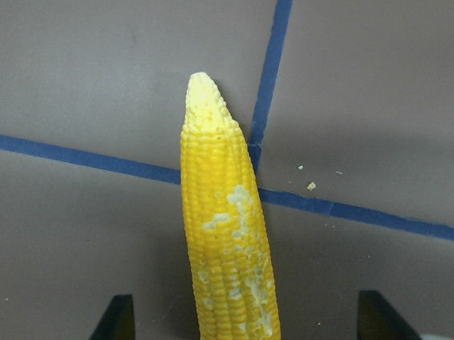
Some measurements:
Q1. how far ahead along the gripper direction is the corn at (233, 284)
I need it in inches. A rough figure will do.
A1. About 2 inches

